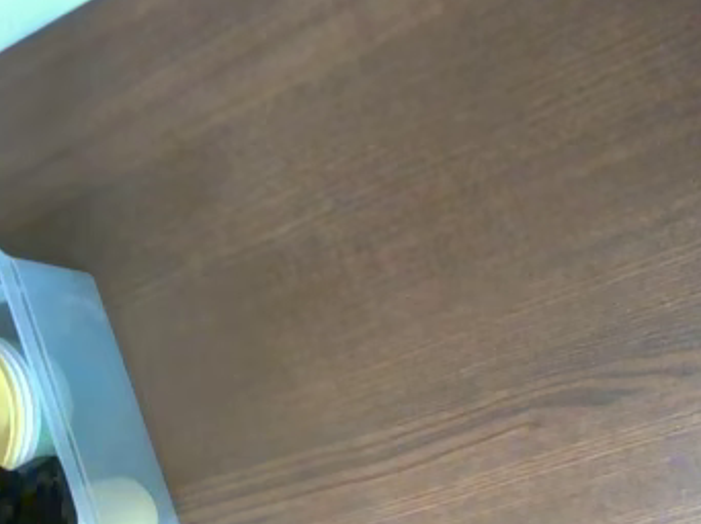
the container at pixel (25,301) forward distance from tips along the approach axis: 11.3 in
left/right shift for the container: Left: 9.1 in
